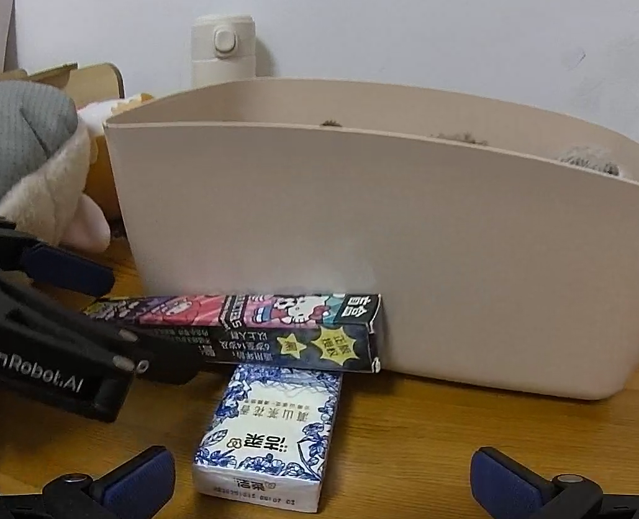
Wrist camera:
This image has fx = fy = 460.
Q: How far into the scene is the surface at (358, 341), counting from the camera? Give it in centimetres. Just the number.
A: 17.2
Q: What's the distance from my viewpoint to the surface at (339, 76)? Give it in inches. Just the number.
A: 18.3
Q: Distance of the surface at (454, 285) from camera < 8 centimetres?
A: no
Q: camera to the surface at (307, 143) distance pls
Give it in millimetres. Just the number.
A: 163
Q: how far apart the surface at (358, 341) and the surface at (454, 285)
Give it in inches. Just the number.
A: 1.7
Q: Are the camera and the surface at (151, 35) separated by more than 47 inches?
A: no
